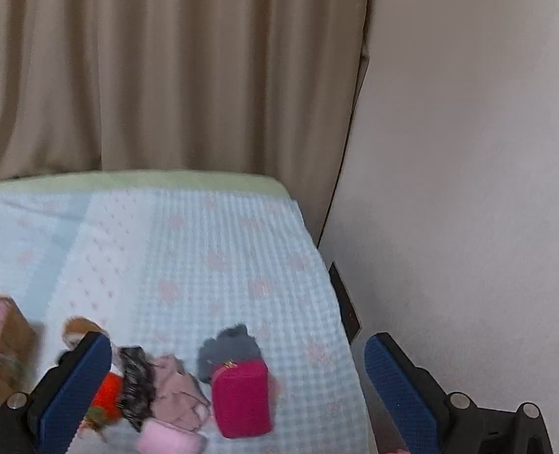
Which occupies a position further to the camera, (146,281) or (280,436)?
(146,281)

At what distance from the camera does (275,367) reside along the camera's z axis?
0.410 m

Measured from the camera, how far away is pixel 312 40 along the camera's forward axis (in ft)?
2.297

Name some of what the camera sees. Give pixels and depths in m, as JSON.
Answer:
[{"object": "magenta pouch", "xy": [243, 400], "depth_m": 0.311}, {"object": "white wall", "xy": [480, 159], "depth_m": 0.397}]

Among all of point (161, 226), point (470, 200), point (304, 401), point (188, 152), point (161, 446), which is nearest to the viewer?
point (161, 446)

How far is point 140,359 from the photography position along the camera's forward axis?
1.146ft

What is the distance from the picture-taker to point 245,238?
0.646 m

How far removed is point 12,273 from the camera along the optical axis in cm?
42.5

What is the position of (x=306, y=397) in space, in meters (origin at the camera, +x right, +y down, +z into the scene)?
(0.045, 0.238, 0.377)

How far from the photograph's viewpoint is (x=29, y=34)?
0.516 meters

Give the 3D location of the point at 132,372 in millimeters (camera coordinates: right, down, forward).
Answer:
(-188, 191, 326)

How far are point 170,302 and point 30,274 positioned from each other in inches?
12.03

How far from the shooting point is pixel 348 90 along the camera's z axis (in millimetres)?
751

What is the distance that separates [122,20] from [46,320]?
764 millimetres

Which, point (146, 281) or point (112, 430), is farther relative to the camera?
point (146, 281)

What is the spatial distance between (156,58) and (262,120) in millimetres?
376

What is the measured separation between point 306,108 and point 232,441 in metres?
0.799

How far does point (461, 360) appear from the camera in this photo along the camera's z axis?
1.322ft
